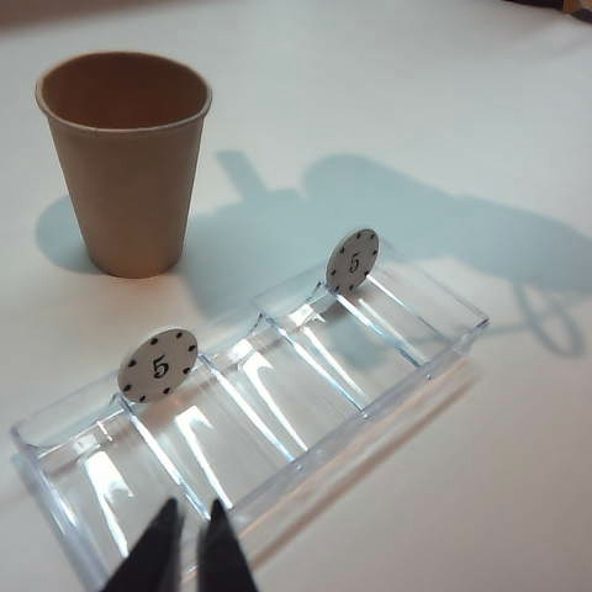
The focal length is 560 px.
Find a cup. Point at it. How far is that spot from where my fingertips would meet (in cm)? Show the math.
Where the fingertips would meet: pixel (192, 521), depth ≈ 9.5 cm
Cup: pixel (126, 111), depth ≈ 28.5 cm
Ahead = object depth - fingertip depth = 28.5 - 9.5 = 19.0 cm
Right of the fingertips ≈ -5.2 cm
Down from the fingertips ≈ -13.2 cm
Total distance = √(ahead² + right² + down²) = √(19.0² + (-5.2)² + (-13.2)²) = 23.7 cm
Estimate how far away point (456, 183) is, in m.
0.394
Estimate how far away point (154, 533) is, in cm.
8.6
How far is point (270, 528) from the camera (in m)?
0.213
